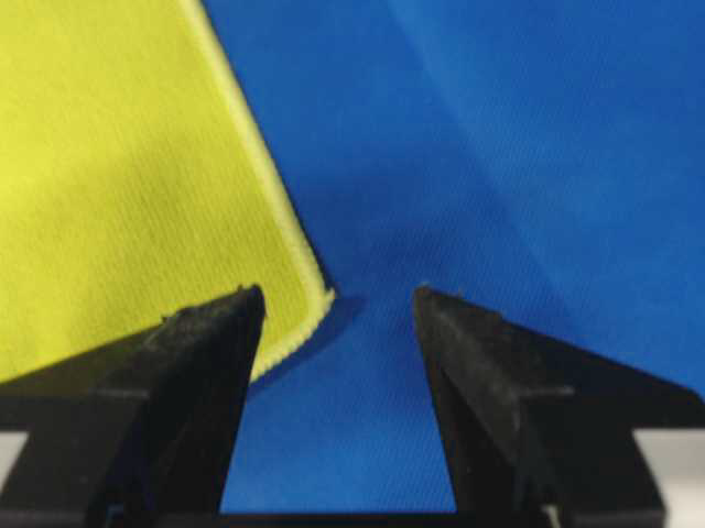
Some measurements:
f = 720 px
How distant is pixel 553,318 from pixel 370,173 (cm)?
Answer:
Just about 7.4 centimetres.
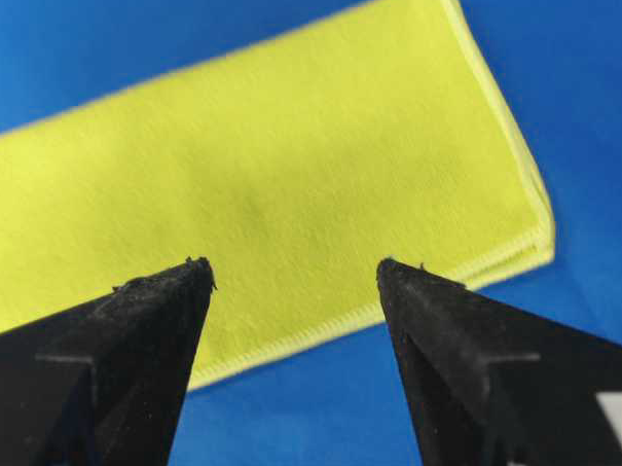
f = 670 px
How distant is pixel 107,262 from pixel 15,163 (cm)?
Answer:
Just about 7.4 centimetres.
